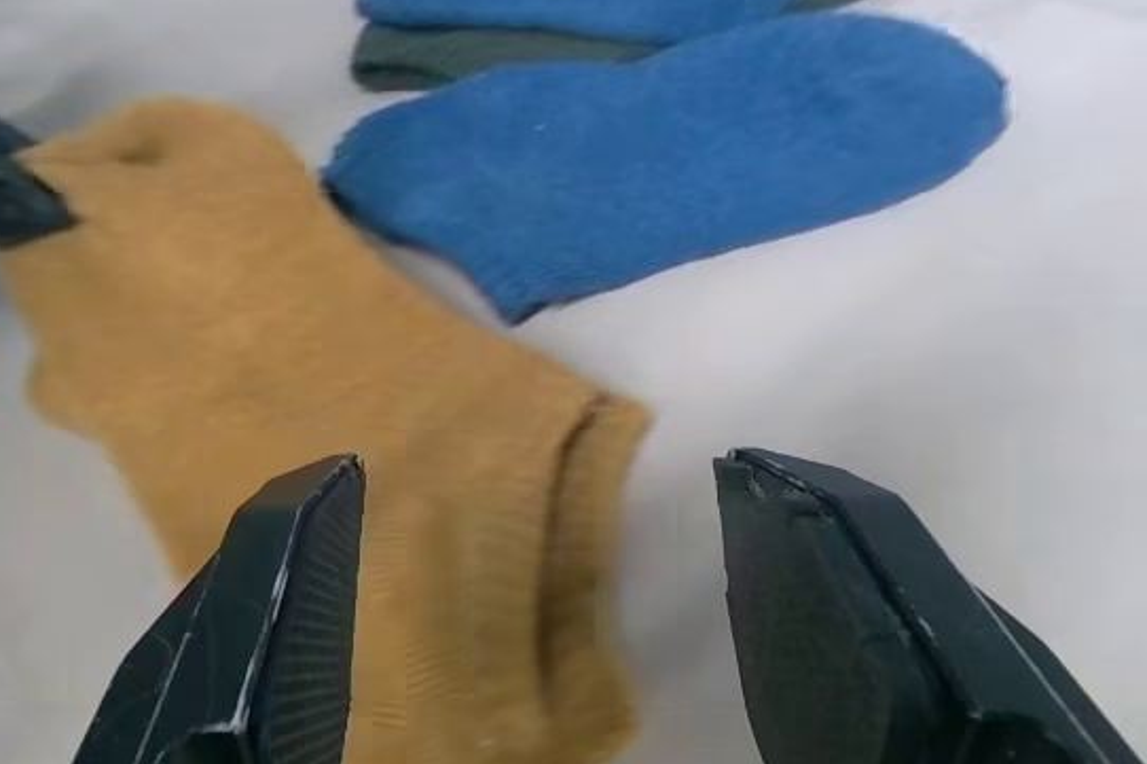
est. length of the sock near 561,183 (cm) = 15.9
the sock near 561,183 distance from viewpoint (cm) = 21.5
